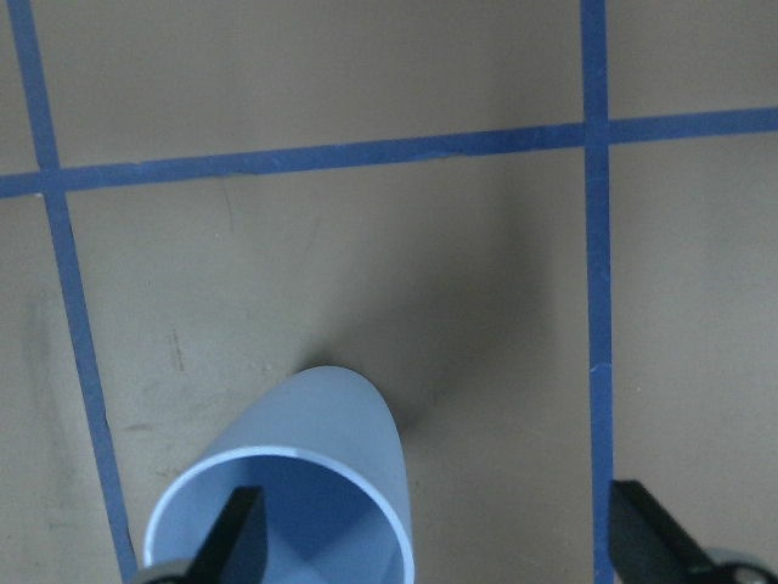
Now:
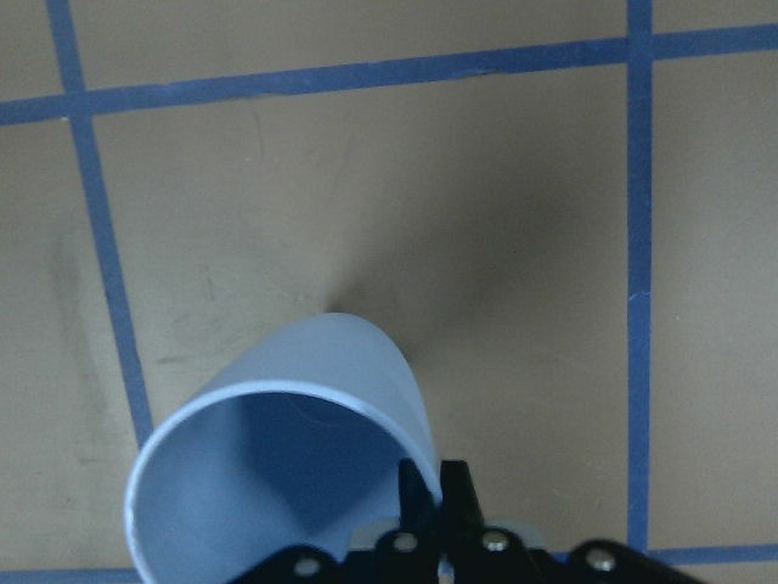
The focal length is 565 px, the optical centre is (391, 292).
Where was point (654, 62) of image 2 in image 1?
[610, 146]
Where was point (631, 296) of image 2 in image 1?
[593, 367]
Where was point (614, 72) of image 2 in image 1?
[572, 155]
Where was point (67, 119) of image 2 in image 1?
[41, 195]
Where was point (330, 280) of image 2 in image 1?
[298, 351]
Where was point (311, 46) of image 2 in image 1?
[280, 128]
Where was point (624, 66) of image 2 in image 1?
[581, 150]
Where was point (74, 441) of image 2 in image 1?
[44, 506]
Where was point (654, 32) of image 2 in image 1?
[610, 118]
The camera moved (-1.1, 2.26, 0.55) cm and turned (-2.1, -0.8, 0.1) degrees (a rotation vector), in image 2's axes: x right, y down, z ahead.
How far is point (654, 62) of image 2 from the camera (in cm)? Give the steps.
Same point in image 1: (610, 146)
Lens distortion: small
Corrected for the turn = (610, 146) rotated by (2.1, 0.8, -0.1) degrees = (621, 122)
Shift in y = 122 − 62 = 60 px
Pixels from centre = 122 − 292 = -170 px
Depth = (focal length × move down − pixels from centre × move ahead) ÷ shift = (565 × 2.26 − (-170) × 0.55) ÷ 60 = (1276.9 − (-93.5)) ÷ 60 = 1370.4 ÷ 60 = 22.8 cm
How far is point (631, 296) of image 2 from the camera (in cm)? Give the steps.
Same point in image 1: (593, 367)
Lens distortion: small
Corrected for the turn = (593, 367) rotated by (2.1, 0.8, -0.1) degrees = (601, 346)
Shift in y = 346 − 296 = 50 px
Pixels from centre = 346 − 292 = 54 px
Depth = (focal length × move down − pixels from centre × move ahead) ÷ shift = (565 × 2.26 − 54 × 0.55) ÷ 50 = (1276.9 − 29.7) ÷ 50 = 1247.2 ÷ 50 = 24.9 cm
